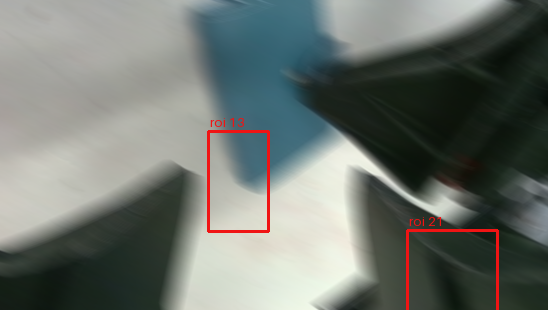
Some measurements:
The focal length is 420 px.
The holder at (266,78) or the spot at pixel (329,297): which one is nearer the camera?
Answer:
The holder at (266,78) is nearer.
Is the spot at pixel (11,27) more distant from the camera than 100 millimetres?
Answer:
yes
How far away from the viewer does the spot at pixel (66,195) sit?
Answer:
The depth is 199 millimetres.
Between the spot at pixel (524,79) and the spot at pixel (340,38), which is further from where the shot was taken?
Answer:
the spot at pixel (340,38)
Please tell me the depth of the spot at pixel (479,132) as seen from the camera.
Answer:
The camera is 175 millimetres from the spot at pixel (479,132).
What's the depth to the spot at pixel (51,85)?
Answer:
That's 178 millimetres.
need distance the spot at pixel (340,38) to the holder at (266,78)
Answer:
They're about 63 millimetres apart.
